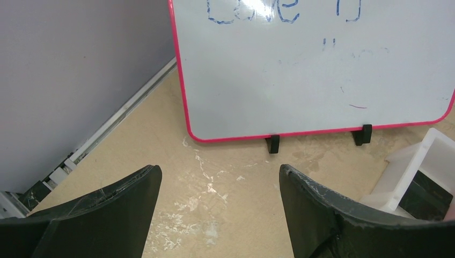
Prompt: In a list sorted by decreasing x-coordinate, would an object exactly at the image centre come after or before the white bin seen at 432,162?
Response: after

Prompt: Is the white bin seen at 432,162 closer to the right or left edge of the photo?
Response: right

